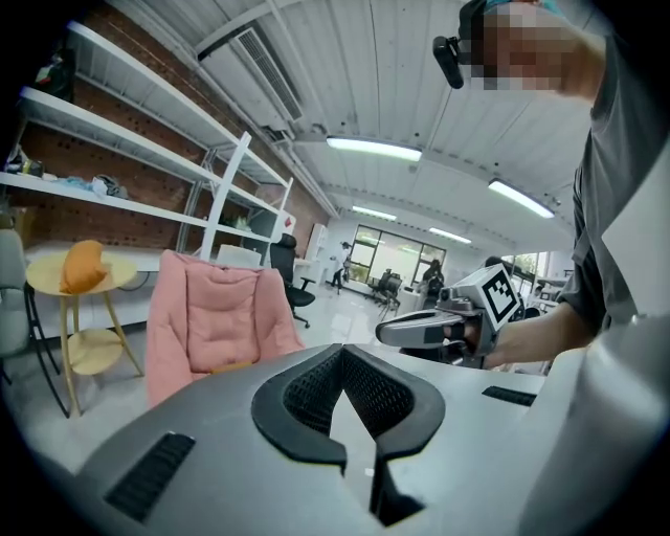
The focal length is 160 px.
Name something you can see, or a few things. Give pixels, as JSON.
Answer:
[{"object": "cushion", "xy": [232, 366]}]

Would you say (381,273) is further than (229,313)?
Yes

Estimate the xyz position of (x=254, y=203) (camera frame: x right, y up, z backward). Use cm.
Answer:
(-110.9, 85.3, -186.7)

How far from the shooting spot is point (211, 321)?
0.620 metres

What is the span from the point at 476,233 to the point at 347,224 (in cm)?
396.8

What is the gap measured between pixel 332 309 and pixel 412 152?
3101mm

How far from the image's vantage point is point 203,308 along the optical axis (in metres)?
0.610

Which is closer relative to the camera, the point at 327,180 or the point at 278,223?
the point at 278,223

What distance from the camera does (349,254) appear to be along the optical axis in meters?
5.229

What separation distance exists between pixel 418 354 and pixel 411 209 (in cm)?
423.2

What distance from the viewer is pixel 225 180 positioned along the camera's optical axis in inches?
48.37

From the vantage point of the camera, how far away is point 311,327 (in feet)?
7.591

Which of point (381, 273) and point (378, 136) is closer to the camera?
point (378, 136)

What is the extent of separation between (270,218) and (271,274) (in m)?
1.683

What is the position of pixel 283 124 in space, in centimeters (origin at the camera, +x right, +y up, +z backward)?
(-77.0, 199.2, -167.2)

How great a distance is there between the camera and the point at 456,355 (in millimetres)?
180

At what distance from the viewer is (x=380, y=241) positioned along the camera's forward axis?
5.189 meters

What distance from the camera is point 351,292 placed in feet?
17.222
